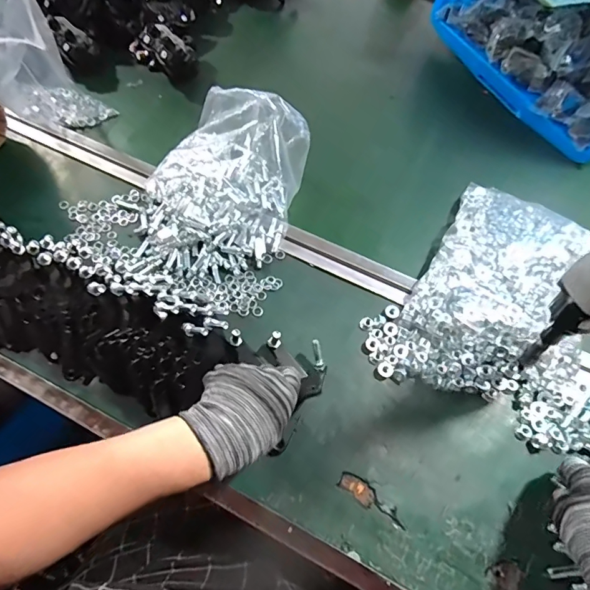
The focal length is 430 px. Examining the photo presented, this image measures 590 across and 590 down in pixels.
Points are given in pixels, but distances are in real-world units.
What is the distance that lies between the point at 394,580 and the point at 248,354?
0.258 m

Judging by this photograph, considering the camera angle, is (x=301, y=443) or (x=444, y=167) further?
(x=444, y=167)

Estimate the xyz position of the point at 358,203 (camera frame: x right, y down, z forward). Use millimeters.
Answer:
(88, -128, 597)

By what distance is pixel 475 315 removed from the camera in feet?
1.567

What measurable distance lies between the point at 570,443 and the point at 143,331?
459mm

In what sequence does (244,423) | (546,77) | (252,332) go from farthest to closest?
(546,77), (252,332), (244,423)

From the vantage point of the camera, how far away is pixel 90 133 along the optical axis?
654 millimetres

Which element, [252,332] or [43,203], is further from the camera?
[43,203]

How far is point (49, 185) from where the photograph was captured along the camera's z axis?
594 millimetres

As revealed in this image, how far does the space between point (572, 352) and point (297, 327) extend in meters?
0.303

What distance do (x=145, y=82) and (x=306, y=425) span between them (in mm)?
606

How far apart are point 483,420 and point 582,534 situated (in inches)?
5.36

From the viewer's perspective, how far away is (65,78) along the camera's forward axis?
65.1 centimetres

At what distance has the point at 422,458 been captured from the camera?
0.443 meters

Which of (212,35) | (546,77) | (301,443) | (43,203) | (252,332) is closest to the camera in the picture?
(301,443)

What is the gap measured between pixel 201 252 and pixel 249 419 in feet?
0.823

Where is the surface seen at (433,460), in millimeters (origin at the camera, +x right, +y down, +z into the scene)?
(142, 171, 442)

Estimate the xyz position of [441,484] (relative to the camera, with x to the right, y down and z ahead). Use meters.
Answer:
(0.148, 0.191, 0.433)

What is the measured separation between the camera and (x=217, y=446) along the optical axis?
33.8cm

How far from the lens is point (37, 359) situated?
0.484m

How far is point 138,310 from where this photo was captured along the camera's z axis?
478mm

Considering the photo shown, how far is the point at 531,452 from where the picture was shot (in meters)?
0.444

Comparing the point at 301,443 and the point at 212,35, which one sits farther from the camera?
the point at 212,35
